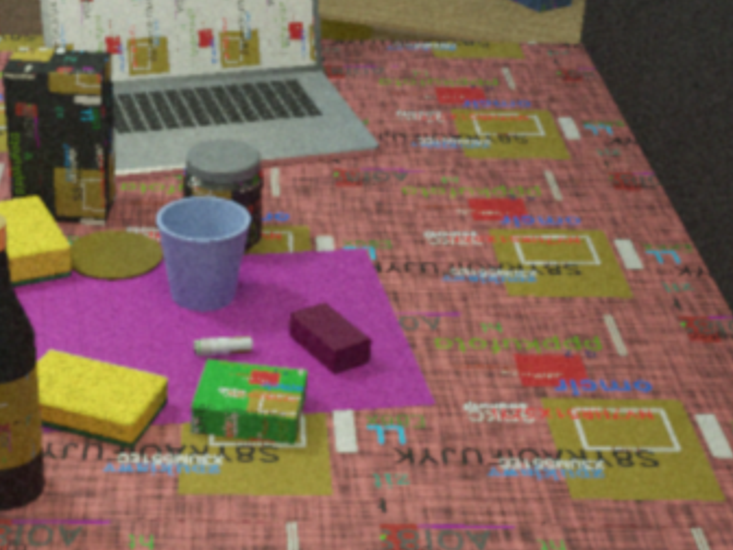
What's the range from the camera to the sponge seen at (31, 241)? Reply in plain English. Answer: It's 1.36 m away.
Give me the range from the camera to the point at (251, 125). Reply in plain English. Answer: About 1.68 m.
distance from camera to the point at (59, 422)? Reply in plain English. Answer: It's 1.16 m away.
